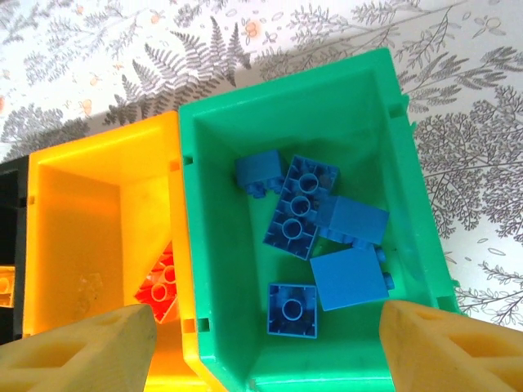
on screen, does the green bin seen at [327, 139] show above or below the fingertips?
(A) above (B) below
A
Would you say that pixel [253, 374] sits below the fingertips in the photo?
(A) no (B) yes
B
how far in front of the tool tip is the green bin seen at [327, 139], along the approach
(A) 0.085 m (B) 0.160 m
B
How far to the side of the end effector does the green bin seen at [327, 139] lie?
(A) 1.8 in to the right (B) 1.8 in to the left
A
